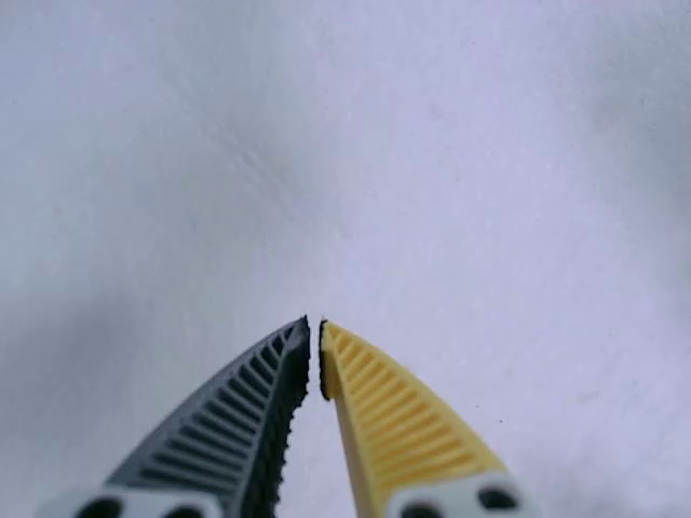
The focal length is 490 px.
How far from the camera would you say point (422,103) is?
267 millimeters
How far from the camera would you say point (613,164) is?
256 millimeters
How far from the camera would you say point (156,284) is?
236 millimeters
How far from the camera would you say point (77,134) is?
261 millimeters
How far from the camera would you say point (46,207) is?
248 millimeters
